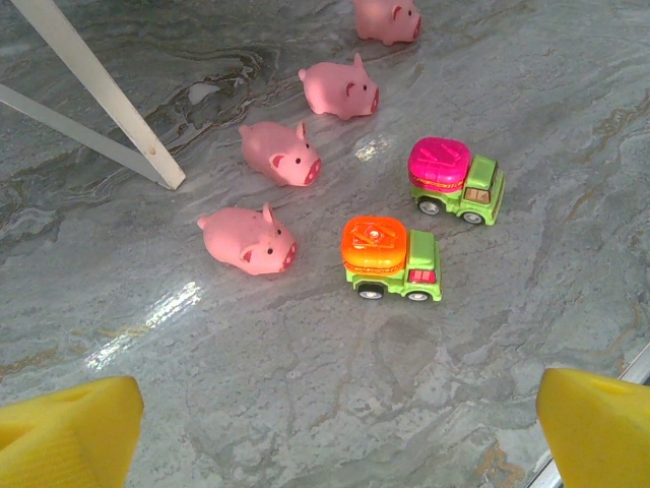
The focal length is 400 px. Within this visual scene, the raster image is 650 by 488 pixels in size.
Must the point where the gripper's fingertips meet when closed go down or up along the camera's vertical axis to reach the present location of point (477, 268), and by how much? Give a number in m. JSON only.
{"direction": "up", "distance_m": 0.023}

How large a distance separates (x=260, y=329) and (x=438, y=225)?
109 millimetres

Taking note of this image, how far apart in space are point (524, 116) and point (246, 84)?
0.184m

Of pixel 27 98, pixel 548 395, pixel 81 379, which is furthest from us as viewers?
pixel 27 98

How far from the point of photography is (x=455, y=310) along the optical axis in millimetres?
196

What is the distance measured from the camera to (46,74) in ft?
0.992

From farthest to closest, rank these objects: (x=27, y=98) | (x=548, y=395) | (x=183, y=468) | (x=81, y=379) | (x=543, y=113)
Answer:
(x=27, y=98) > (x=543, y=113) > (x=81, y=379) > (x=183, y=468) > (x=548, y=395)

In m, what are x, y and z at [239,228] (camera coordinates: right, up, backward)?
(-0.045, 0.008, -0.198)

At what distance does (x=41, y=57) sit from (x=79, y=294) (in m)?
0.219

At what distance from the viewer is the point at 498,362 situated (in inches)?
7.21

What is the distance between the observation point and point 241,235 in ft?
0.642

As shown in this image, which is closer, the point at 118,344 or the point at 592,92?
the point at 118,344

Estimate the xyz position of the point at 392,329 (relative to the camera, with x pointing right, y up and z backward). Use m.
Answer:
(0.030, -0.041, -0.194)

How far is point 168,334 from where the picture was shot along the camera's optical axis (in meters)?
0.203

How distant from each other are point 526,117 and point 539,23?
0.089 meters

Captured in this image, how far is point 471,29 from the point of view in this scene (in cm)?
28.2

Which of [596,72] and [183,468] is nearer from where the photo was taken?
[183,468]

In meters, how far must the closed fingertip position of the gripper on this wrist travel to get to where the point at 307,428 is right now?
0.099

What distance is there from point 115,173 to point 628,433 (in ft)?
0.905

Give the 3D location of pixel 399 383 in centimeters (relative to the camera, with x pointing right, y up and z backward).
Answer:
(3.2, -6.4, -18.3)

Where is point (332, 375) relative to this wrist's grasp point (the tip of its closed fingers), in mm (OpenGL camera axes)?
(0, -27, -95)

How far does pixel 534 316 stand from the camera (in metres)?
0.191

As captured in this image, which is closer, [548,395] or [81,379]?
[548,395]

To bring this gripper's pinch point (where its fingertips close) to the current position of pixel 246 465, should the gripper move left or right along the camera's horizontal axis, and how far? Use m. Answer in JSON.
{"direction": "left", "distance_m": 0.038}

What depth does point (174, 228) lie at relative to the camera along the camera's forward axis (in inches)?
9.09

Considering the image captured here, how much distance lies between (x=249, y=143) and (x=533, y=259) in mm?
164

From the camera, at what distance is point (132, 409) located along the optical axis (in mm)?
90
